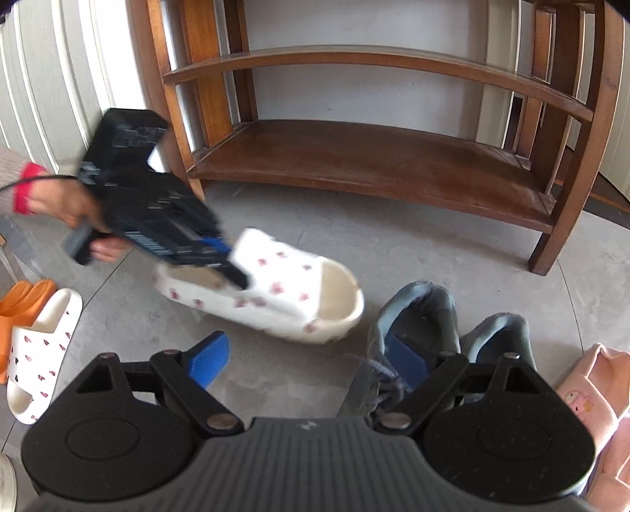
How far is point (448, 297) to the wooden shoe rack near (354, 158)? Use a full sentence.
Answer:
Point (448, 297) and the wooden shoe rack near (354, 158) are 12.1 in apart.
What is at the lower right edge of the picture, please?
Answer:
A pair of pink shoes
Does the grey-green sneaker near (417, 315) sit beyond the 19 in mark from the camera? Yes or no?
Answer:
no
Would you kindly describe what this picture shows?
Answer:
A hand-held black gripper is moving a patterned white clog over a grey tiled floor, with other shoes nearby and a brown wooden rack behind.
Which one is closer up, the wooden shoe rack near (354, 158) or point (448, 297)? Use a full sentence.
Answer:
Comparing the wooden shoe rack near (354, 158) and point (448, 297), the smaller distance from the camera belongs to point (448, 297).
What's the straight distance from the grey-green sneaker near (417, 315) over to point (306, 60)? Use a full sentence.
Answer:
The grey-green sneaker near (417, 315) and point (306, 60) sit about 12.8 in from each other.
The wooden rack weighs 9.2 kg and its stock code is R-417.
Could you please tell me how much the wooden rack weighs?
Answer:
The wooden rack weighs 9.2 kg.
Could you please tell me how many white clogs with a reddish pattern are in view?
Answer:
There are two white clogs with a reddish pattern.
